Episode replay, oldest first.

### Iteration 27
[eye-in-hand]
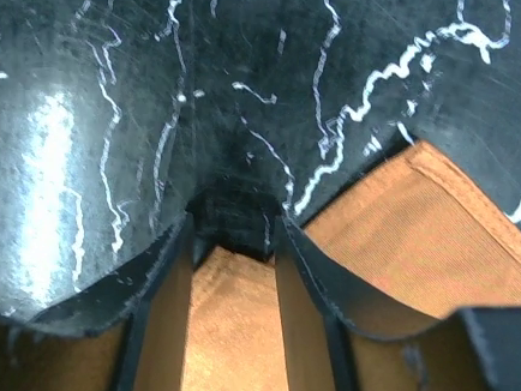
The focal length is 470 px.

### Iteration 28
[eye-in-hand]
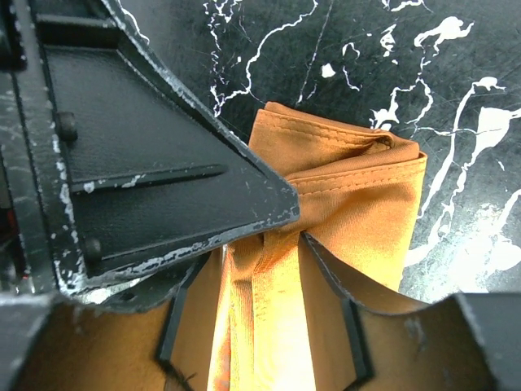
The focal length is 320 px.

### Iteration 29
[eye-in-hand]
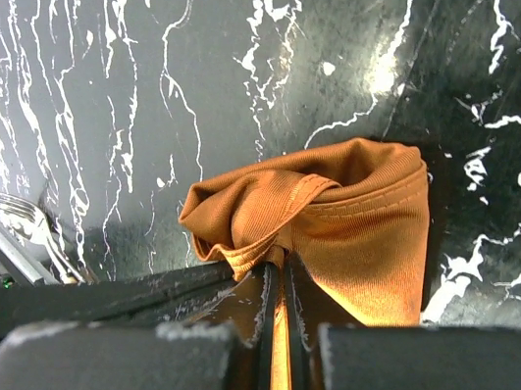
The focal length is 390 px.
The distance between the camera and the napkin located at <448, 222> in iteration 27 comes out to 0.16 meters.
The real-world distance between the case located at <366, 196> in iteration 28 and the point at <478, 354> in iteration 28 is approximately 0.12 meters.
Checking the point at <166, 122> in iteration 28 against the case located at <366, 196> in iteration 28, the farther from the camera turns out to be the case located at <366, 196> in iteration 28.
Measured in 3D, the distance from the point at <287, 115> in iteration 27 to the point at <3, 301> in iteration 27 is 0.11 meters.
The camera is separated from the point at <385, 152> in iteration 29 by 0.12 meters.
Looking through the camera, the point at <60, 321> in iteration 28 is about 0.04 meters away.
